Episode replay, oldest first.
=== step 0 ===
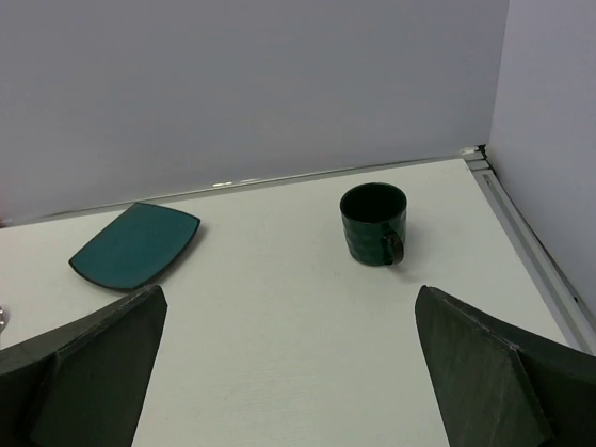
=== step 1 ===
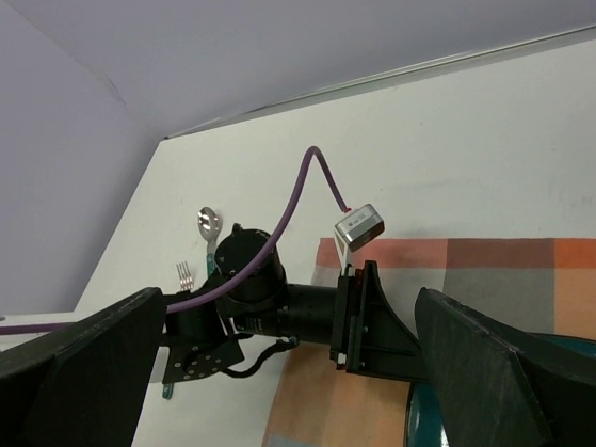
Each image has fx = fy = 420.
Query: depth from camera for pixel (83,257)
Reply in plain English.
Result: The image puts pixel (83,257) at a depth of 89 cm.
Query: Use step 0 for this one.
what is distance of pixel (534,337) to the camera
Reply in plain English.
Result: As far as I can tell, pixel (534,337) is 10 cm from the camera.
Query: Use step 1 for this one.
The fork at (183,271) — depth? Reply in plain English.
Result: The distance from the camera to the fork at (183,271) is 70 cm.
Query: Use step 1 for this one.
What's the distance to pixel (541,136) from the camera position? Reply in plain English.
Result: The depth at pixel (541,136) is 49 cm.
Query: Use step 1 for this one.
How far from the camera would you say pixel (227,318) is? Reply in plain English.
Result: Seen from the camera, pixel (227,318) lies at a depth of 39 cm.
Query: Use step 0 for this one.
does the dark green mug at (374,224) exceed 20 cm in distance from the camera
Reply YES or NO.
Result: YES
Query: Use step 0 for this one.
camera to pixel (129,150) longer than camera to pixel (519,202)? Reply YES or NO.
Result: YES
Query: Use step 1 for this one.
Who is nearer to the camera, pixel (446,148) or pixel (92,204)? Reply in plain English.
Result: Between pixel (446,148) and pixel (92,204), the lens is nearest to pixel (446,148).
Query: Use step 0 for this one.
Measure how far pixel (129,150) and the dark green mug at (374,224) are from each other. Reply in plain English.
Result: The straight-line distance between pixel (129,150) and the dark green mug at (374,224) is 50 cm.
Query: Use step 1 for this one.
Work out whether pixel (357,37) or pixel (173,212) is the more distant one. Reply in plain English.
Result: In terms of distance to the camera, between pixel (357,37) and pixel (173,212) the larger belongs to pixel (173,212).
